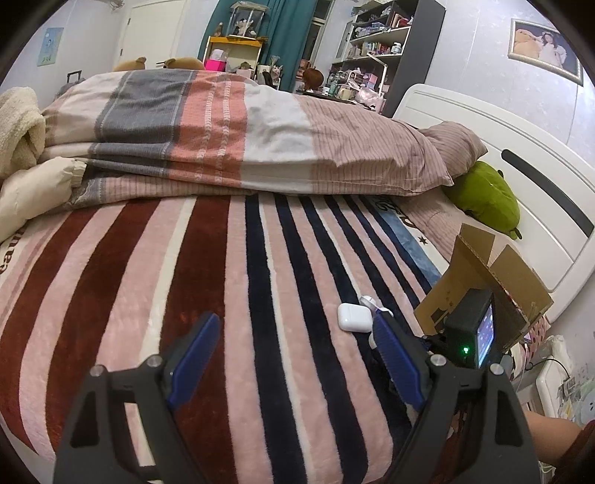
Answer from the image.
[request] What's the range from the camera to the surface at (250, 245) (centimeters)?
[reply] about 37.7 cm
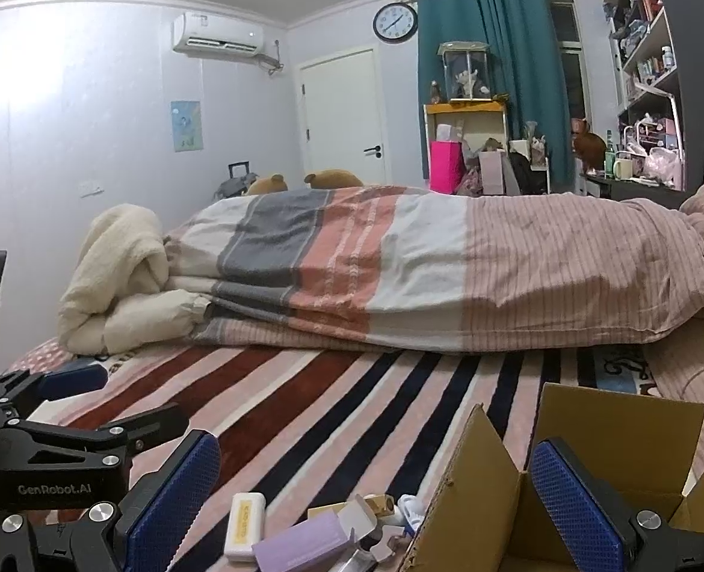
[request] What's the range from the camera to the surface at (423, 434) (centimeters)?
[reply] about 42.9 cm
